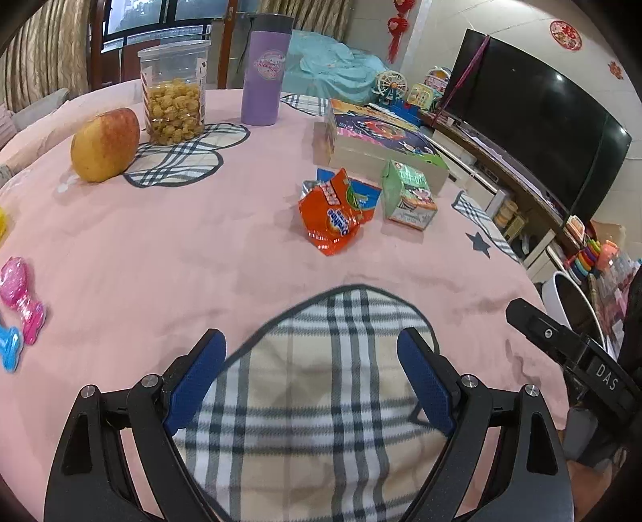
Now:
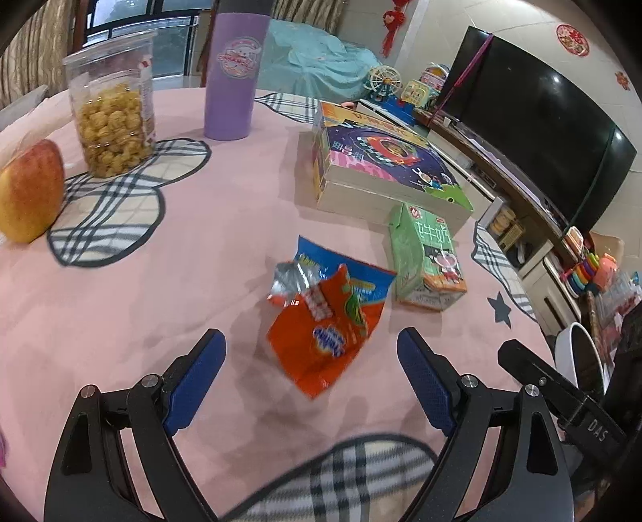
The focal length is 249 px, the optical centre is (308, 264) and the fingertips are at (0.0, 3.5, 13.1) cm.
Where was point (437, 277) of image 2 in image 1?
[413, 200]
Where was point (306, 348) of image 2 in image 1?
[323, 223]
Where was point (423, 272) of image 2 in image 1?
[402, 195]
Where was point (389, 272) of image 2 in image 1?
[376, 189]
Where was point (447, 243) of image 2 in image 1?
[423, 185]
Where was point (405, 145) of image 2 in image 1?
[396, 128]
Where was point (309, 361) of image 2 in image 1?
[325, 233]
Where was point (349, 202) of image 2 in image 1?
[352, 162]
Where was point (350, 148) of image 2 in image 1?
[352, 127]
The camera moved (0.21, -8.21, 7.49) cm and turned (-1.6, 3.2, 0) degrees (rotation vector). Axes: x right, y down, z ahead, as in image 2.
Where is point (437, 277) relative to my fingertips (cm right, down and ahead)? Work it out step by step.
In image 1: (413, 200)
Lens distortion: too large to triangulate
Depth ≈ 15.9 cm
Right of the camera ≈ 9.1 cm
Down from the camera ≈ 0.9 cm
From the fingertips = (right, down, depth) - fingertips = (9.1, 0.9, 15.9) - (0.0, 3.5, 13.1) = (9.1, -2.6, 2.8) cm
Between the fingers? no
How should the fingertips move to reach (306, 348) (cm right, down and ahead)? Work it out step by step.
In image 1: (323, 223)
Lens distortion: small
Corrected for the turn = (323, 223) rotated by (1.6, -3.2, 0) degrees = (309, 216)
Shift in y = 216 - 348 = -132 px
Pixels from centre = 216 - 264 = -48 px
Depth = (focal length × move down - pixels from centre × move ahead) / shift = (249 × (-8.21) - (-48) × 7.49) / (-132) = (-2044.29 - (-359.52)) / (-132) = -1684.77 / (-132) = 12.8 cm
Right of the camera ≈ -0.1 cm
Down from the camera ≈ 4.5 cm
From the fingertips = (right, down, depth) - fingertips = (-0.1, 4.5, 12.8) - (0.0, 3.5, 13.1) = (-0.1, 1.0, -0.3) cm
Between the fingers? yes
